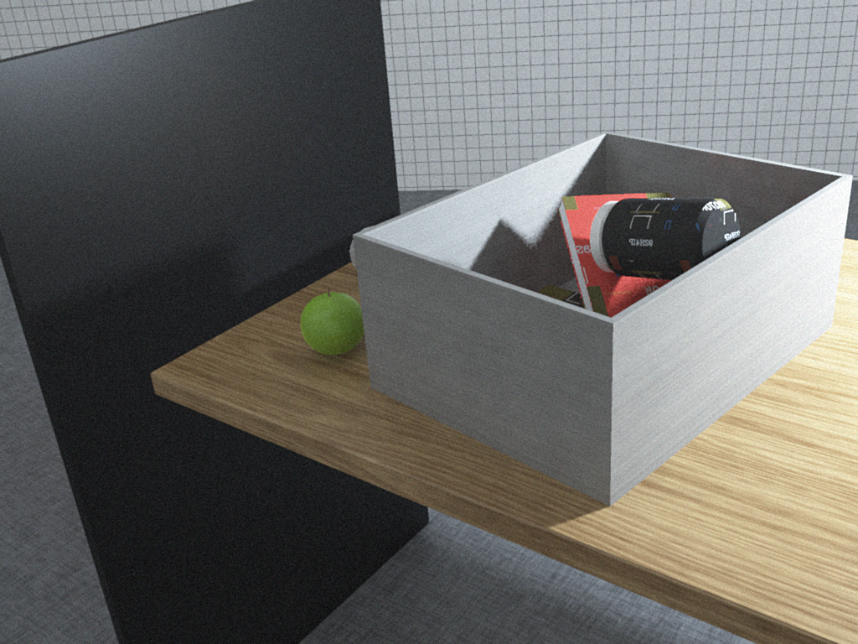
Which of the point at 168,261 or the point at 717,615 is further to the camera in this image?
the point at 168,261

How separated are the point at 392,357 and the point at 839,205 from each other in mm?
470

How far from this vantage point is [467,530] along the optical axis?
1.984 metres

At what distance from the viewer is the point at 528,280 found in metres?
1.102

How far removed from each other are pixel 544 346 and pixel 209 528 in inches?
35.23

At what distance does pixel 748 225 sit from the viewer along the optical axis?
1036mm

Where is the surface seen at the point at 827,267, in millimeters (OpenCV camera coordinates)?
(406, -55, 961)

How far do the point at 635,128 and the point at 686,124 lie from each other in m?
0.193

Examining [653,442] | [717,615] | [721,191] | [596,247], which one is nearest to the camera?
[717,615]

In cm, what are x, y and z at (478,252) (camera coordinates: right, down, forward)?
(5.4, -7.5, 102.5)

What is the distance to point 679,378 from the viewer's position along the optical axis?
2.623ft

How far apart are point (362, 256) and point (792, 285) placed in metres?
0.415

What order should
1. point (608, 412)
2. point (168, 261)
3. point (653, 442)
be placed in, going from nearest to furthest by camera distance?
point (608, 412), point (653, 442), point (168, 261)

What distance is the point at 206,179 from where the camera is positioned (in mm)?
1322

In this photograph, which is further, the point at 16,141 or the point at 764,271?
the point at 16,141

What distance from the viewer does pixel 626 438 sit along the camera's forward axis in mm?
764

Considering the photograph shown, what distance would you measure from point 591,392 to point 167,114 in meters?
0.764

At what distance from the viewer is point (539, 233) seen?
1091mm

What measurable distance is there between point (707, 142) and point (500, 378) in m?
3.110

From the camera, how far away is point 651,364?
0.759 meters

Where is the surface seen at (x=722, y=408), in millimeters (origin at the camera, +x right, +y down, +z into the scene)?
(274, 81, 879)

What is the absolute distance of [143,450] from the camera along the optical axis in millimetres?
1339
